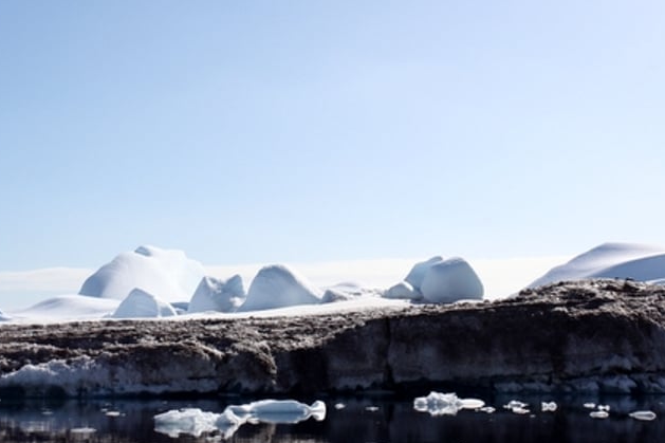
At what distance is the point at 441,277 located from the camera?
41.8m

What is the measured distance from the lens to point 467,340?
26.5m

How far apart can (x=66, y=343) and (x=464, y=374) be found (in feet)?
32.0

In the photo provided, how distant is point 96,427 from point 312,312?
18873mm

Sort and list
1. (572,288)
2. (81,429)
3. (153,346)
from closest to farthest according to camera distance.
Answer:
(81,429) < (153,346) < (572,288)

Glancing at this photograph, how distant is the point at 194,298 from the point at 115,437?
34.8 meters

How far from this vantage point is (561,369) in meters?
26.8

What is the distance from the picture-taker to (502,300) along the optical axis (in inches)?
1134

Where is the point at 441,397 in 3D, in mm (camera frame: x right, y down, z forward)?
(2293, 3725, 22795)

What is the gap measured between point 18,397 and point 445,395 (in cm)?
957

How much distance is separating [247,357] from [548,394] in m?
7.49

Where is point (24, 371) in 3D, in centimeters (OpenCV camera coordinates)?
(-691, 338, 2337)

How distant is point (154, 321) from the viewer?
2879 centimetres

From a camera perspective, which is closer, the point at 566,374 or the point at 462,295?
the point at 566,374

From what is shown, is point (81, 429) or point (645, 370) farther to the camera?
point (645, 370)

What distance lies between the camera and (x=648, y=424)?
18830 mm

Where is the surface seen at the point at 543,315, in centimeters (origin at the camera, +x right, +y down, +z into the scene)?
(529, 236, 2715)

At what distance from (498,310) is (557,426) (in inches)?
359

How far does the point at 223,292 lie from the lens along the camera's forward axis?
163ft

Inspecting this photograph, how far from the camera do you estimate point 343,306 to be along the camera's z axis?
38.6 meters

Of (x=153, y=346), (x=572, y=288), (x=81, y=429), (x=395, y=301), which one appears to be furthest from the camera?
(x=395, y=301)

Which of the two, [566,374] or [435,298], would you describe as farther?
[435,298]

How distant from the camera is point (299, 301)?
45.9 m
